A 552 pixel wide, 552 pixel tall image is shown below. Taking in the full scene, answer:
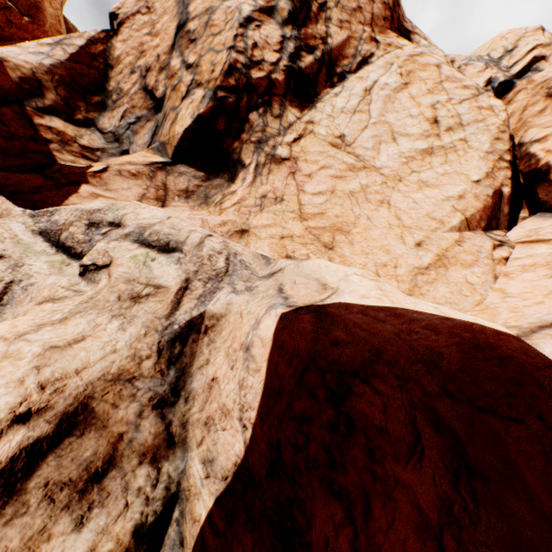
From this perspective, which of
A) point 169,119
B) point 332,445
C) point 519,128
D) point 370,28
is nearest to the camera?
point 332,445

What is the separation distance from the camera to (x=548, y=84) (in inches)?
540

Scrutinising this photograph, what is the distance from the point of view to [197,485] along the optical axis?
9.45ft

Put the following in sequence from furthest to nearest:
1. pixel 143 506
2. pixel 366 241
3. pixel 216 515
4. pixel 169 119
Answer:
pixel 169 119, pixel 366 241, pixel 143 506, pixel 216 515

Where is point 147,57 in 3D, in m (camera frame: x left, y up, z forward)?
(7.37, 12.50, 15.77)

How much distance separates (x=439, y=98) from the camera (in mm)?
13758

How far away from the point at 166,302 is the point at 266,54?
14.4m

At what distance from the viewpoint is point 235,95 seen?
1251 centimetres

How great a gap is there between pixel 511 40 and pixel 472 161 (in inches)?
497

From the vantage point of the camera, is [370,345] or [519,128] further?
[519,128]

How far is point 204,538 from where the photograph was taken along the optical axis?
250 cm

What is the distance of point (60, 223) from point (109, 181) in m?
4.70

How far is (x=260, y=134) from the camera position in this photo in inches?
492

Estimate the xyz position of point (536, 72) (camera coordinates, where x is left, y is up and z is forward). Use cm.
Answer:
(-1507, 1178, 1595)

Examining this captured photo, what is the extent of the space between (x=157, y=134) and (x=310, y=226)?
34.2 ft

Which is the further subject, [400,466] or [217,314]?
[217,314]

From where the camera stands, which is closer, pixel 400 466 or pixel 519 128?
pixel 400 466

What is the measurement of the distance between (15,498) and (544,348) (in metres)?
8.99

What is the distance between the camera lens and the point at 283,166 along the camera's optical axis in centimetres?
1185

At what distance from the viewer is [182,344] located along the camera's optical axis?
3535 millimetres

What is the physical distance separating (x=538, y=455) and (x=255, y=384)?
1903 millimetres

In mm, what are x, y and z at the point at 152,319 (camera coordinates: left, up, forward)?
(1649, -580, 3678)

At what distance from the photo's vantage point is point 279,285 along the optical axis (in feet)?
11.7
